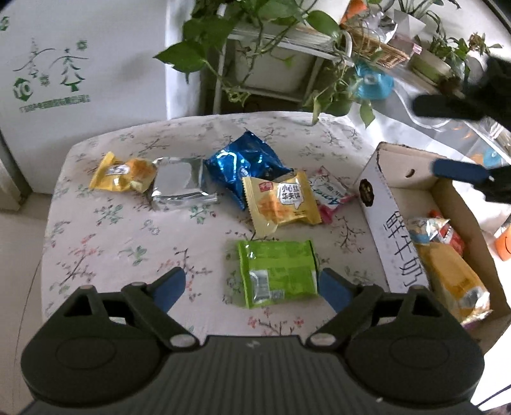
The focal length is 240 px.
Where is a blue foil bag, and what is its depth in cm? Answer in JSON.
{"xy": [245, 162], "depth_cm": 25.6}
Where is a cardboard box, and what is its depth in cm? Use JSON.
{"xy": [379, 198], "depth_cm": 26.0}
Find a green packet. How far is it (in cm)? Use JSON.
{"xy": [278, 273], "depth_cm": 21.3}
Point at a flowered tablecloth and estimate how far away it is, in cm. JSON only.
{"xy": [127, 249], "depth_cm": 21.4}
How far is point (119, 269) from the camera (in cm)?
20.0
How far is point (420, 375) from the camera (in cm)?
3.7
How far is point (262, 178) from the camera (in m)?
0.262
